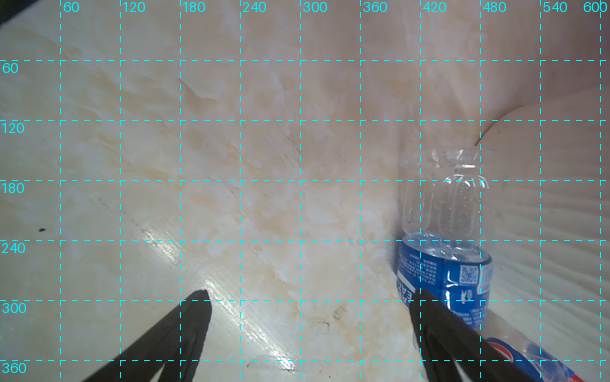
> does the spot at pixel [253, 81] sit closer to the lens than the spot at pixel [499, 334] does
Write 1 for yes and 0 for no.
1
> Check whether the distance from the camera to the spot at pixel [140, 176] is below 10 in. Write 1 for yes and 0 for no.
1
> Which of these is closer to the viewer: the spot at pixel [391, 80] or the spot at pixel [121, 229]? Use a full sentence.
When the spot at pixel [391, 80] and the spot at pixel [121, 229] are compared by distance to the camera, the closer is the spot at pixel [121, 229].
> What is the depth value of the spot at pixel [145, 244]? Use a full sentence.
The spot at pixel [145, 244] appears at a camera distance of 5.9 in.
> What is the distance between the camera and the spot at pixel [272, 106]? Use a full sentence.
Measured from the camera, the spot at pixel [272, 106] is 6.4 in away.
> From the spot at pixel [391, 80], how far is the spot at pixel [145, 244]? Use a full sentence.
In the real scene, the spot at pixel [391, 80] and the spot at pixel [145, 244] are separated by 8.9 in, point to point.
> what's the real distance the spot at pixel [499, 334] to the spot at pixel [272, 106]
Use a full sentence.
Between the spot at pixel [499, 334] and the spot at pixel [272, 106], the distance is 13.7 in.
